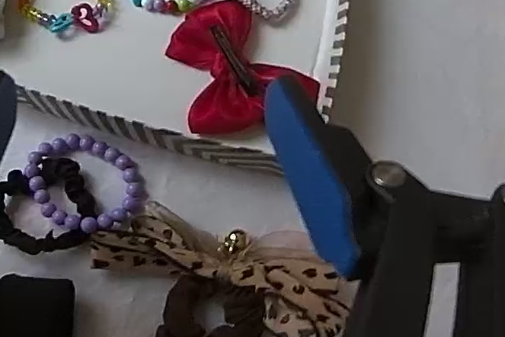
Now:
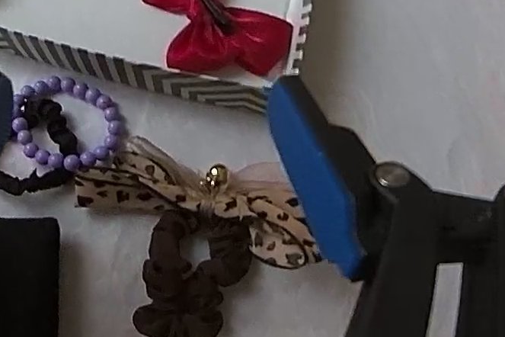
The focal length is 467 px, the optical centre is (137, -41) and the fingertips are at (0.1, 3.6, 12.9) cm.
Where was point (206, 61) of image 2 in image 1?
[229, 123]
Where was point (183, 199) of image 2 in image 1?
[199, 266]
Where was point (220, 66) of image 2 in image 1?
[243, 128]
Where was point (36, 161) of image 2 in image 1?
[53, 221]
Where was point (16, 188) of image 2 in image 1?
[32, 247]
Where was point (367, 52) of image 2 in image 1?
[396, 108]
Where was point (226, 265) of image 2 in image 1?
[239, 332]
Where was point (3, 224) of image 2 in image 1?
[18, 282]
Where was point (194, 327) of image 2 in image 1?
out of view
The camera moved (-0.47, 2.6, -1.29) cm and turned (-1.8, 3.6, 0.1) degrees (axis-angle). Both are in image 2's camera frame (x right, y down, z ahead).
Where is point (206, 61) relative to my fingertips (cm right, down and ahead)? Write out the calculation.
Match in image 1: (229, 123)
Lens distortion: too large to triangulate
Depth ~ 28.2 cm
Right of the camera ~ 4.3 cm
Down from the camera ~ 6.3 cm
Offset = (right, down, depth) - fingertips = (4.3, 6.3, 28.2) - (0.1, 3.6, 12.9) = (4.2, 2.7, 15.3) cm
Between the fingers? no
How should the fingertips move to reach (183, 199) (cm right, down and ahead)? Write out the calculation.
Match in image 1: (199, 266)
Lens distortion: too large to triangulate
Depth ~ 22.1 cm
Right of the camera ~ 2.4 cm
Down from the camera ~ 12.6 cm
Offset = (right, down, depth) - fingertips = (2.4, 12.6, 22.1) - (0.1, 3.6, 12.9) = (2.3, 9.0, 9.2) cm
Between the fingers? no
